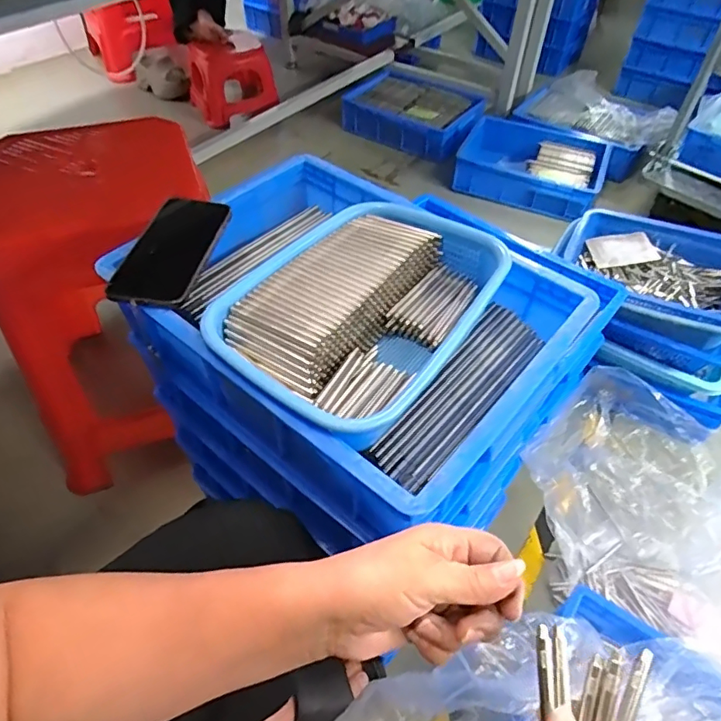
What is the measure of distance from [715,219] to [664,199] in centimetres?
15.3

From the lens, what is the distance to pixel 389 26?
2.049 m

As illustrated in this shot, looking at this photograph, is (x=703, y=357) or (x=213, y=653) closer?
(x=213, y=653)

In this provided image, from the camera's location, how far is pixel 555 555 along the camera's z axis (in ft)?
2.788

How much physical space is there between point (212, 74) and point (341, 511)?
1732 millimetres

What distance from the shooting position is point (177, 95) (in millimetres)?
1893

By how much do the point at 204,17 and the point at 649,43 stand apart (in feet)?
5.170

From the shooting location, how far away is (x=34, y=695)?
28.1 cm

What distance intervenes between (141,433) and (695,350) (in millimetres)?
925

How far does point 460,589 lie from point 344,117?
5.966 feet

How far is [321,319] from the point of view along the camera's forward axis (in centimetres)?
48.1

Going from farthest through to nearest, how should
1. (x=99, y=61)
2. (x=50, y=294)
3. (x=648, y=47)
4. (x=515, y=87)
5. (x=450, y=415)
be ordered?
(x=99, y=61) > (x=648, y=47) > (x=515, y=87) > (x=50, y=294) > (x=450, y=415)

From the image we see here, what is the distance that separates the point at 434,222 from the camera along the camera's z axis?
575mm

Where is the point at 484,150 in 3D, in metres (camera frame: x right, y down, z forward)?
(0.395, -0.670, 1.670)

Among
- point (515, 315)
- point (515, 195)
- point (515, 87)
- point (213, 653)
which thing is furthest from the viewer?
point (515, 87)

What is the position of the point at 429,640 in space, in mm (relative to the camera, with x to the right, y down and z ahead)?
(41, 168, 314)

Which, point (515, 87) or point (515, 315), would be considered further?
point (515, 87)

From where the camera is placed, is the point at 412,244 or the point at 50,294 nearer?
the point at 412,244

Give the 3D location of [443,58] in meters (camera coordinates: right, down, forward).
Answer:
(0.327, -1.196, 2.073)

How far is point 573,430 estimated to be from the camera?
0.928m

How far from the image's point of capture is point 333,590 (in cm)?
29.4

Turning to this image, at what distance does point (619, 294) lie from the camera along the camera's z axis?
2.684ft

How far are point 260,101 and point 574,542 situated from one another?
5.418 feet
